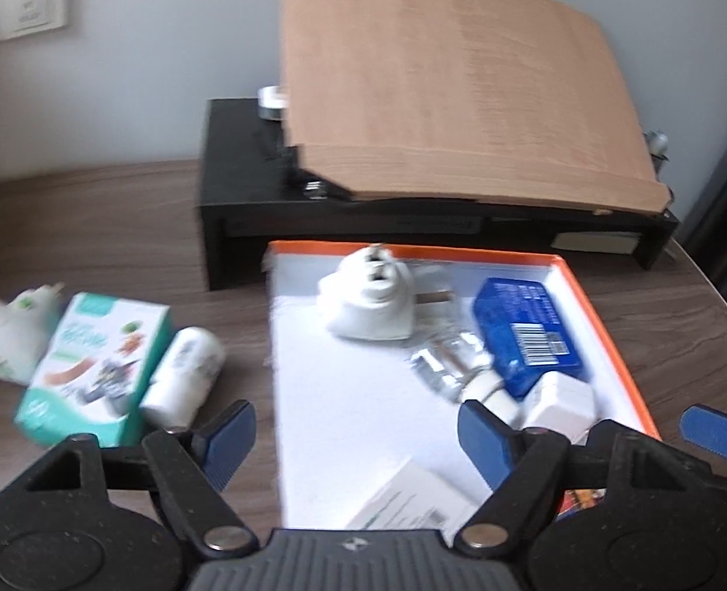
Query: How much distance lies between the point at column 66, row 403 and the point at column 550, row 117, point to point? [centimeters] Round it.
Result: 43 centimeters
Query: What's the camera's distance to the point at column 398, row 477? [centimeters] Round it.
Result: 20 centimeters
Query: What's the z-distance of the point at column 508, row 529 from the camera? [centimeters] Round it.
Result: 6 centimeters
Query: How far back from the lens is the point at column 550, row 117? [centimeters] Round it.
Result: 35 centimeters
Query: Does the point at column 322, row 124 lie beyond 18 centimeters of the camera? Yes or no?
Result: yes
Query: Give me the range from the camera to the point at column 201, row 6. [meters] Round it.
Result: 0.33 meters
